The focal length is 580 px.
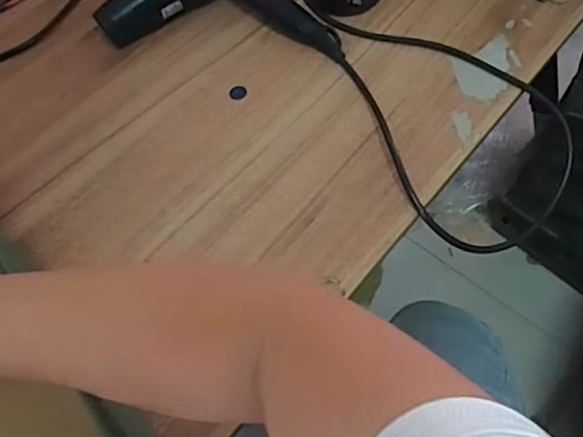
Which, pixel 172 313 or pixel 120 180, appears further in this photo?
pixel 120 180

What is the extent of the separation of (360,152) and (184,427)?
0.956 feet

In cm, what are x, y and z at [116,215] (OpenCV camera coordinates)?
(-17.0, -0.5, 58.0)

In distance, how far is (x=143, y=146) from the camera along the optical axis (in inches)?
24.51

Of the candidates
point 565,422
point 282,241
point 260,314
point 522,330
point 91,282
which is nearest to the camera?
point 260,314

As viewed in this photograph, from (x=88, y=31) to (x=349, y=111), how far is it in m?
0.359

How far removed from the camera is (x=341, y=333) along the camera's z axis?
0.851 feet

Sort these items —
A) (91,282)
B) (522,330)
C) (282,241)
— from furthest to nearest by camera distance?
1. (522,330)
2. (282,241)
3. (91,282)

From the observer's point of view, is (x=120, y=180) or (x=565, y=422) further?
(x=565, y=422)

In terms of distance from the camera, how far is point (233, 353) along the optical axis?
28.9 centimetres

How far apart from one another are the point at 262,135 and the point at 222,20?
0.188 meters

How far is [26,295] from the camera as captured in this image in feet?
1.108

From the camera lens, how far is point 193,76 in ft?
2.174

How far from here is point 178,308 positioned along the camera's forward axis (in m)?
0.311

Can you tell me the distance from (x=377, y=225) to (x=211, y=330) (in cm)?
27.2

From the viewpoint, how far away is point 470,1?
65.4 centimetres

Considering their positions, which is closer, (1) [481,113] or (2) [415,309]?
(1) [481,113]

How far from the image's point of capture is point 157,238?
56.0cm

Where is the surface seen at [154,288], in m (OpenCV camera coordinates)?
(-0.073, 0.037, 0.321)

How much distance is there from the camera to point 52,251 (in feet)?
1.890

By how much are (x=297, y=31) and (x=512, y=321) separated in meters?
0.836

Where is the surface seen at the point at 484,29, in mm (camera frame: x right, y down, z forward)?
(221, -216, 631)

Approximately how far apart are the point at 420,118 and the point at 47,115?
1.350 feet
